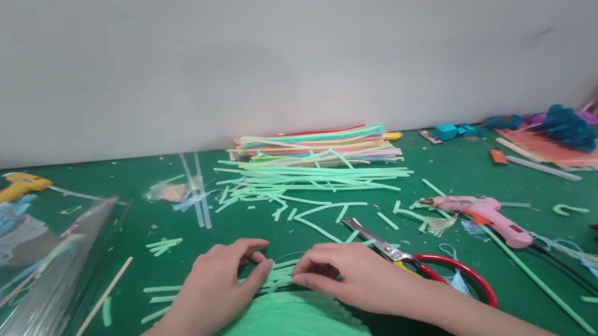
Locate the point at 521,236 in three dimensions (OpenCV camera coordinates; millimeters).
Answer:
(294, 120, 299)

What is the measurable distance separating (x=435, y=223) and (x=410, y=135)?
0.352 m

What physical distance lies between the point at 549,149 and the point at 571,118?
108 mm

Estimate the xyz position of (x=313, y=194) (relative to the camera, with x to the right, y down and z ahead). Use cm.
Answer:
(2.6, 6.3, 42.1)

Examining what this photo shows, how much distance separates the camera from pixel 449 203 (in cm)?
35.9

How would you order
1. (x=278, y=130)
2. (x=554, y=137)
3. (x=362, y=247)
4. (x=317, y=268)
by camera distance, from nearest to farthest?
1. (x=362, y=247)
2. (x=317, y=268)
3. (x=554, y=137)
4. (x=278, y=130)

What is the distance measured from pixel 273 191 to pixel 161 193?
0.660 feet

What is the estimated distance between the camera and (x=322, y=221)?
0.366m

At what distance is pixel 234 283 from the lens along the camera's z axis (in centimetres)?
24.3

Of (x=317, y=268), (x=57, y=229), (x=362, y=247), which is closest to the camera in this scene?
(x=362, y=247)

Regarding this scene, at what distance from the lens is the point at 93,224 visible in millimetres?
379

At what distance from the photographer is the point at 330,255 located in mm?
235

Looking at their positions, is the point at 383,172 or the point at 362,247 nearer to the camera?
the point at 362,247

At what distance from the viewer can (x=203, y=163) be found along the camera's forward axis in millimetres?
539

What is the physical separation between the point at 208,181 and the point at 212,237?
168 millimetres

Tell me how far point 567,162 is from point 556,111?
18.1 centimetres

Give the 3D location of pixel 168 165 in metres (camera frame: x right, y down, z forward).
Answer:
(-0.287, -0.006, 0.533)

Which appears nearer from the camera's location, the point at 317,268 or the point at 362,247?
the point at 362,247

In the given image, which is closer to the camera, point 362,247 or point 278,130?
point 362,247

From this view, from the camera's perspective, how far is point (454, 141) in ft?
1.867

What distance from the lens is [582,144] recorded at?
0.494 m

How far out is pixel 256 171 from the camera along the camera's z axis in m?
0.436

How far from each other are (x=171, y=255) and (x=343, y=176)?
0.318 m
